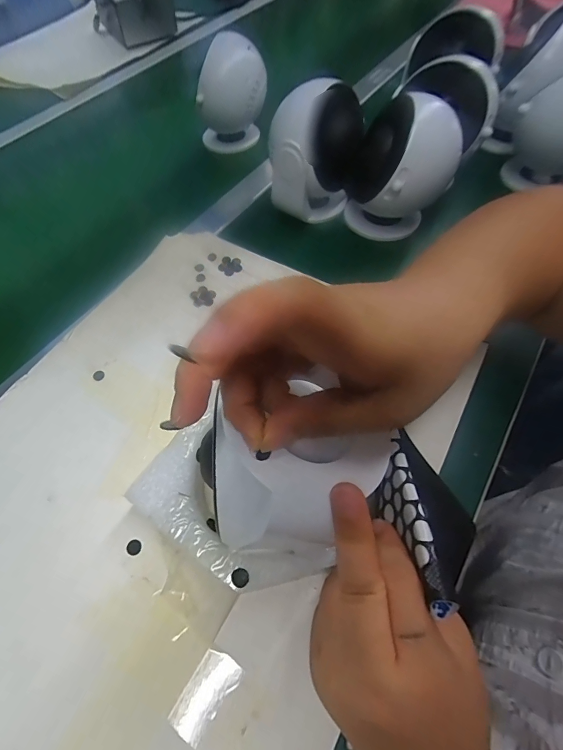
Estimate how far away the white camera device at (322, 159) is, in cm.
40.3
